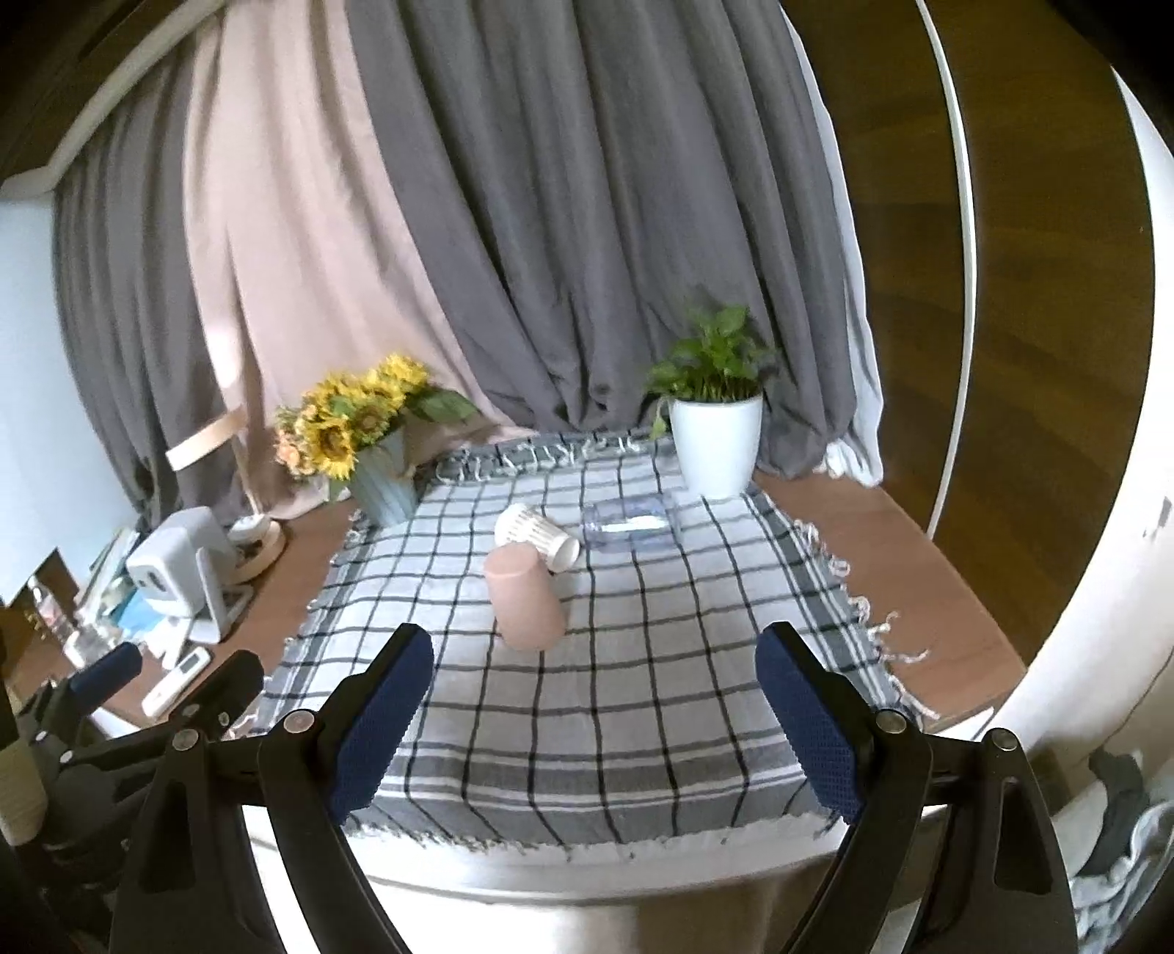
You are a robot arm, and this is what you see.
will need to grip the white plant pot, how wide is it
Report lengths in centimetres.
Answer: About 12.4 centimetres across.
Jaw opening for the pink cup? Report lengths in centimetres.
Answer: Looks like 6.4 centimetres.
What distance is the sunflower vase at column 381, row 485 from the camera at? Report lengths in centimetres.
Answer: It's about 69.0 centimetres away.
Of the white plant pot and the checked cloth, which sits deeper in the scene?
Answer: The white plant pot is more distant.
